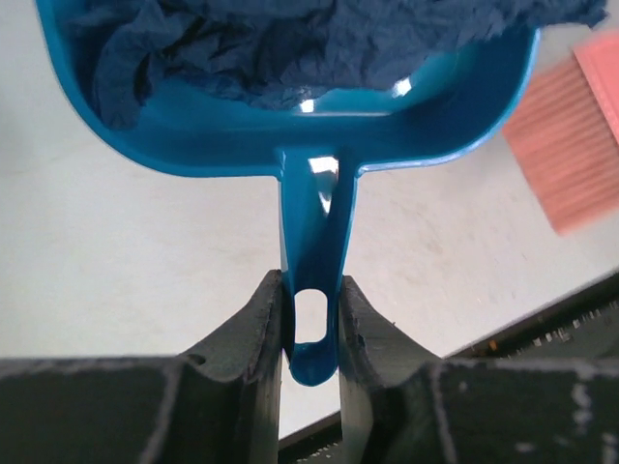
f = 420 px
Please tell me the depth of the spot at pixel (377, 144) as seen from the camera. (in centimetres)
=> It's roughly 11.8cm from the lens.
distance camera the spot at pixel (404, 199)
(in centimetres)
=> Roughly 38.3cm from the viewpoint.
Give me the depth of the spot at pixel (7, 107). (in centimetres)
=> 33.3cm.
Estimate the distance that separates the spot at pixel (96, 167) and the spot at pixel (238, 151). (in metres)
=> The distance is about 0.281m.
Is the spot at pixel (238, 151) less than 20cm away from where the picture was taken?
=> yes
